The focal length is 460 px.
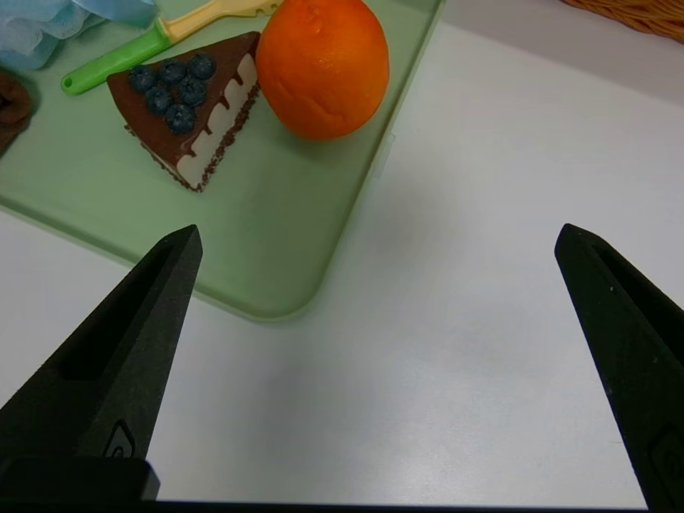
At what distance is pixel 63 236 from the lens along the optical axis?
0.289 metres

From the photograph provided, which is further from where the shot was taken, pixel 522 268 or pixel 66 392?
pixel 522 268

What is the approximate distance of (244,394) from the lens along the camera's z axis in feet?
0.906

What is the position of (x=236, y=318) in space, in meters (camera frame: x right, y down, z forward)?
(-0.064, 0.038, 0.283)

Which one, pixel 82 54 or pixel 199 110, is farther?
pixel 82 54

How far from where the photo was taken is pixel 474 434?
0.881ft

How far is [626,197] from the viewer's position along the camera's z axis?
11.25 inches

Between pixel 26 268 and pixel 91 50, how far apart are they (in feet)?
0.495

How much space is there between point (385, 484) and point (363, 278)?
0.120 m

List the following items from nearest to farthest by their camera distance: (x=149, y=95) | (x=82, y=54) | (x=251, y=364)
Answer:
(x=149, y=95) → (x=251, y=364) → (x=82, y=54)

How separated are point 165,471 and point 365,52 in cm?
26.1

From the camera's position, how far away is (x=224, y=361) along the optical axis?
0.916 feet

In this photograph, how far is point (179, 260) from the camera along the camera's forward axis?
0.103 m

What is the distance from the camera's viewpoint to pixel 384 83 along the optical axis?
0.256 meters

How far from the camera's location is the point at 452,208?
288 mm

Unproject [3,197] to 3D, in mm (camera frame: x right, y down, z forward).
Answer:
(-220, -38, 296)

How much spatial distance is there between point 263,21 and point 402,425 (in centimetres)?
27.3

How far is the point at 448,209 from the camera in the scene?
0.945 feet

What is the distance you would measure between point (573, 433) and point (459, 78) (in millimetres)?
228

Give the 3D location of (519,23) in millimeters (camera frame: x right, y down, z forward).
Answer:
(117, -154, 305)

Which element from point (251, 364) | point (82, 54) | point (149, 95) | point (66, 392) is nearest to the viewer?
point (66, 392)

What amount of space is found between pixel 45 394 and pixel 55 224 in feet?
0.879

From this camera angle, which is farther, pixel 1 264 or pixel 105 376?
pixel 1 264
